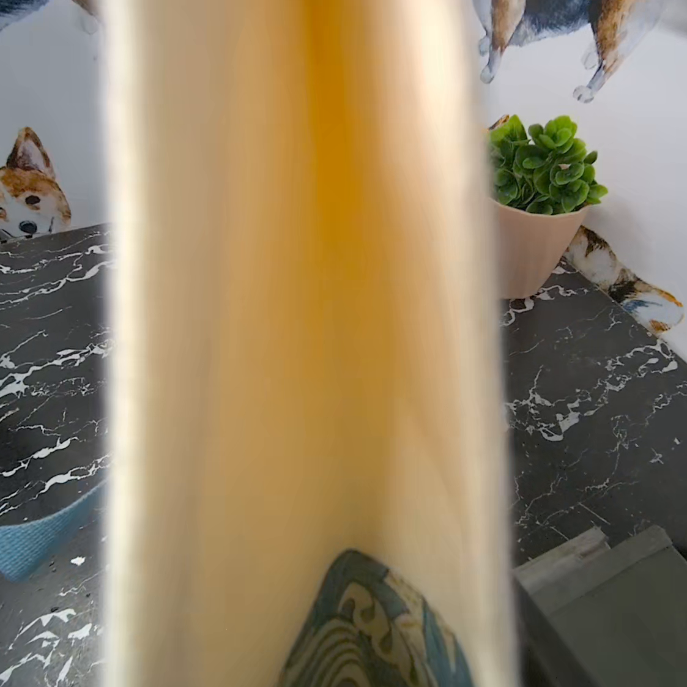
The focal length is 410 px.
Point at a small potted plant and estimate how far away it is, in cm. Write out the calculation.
Position in the image: (545, 186)
Endpoints: (499, 207), (599, 200)
Size in the image = √((599 − 499)² + (207 − 200)²) = 100 px
Physical size ≈ 10.1 cm
Depth = focal length × physical size / size in the image = 410 × 10.1 / 100 = 41.4 cm
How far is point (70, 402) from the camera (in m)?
0.393
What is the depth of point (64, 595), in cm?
29.3
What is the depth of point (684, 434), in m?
0.398
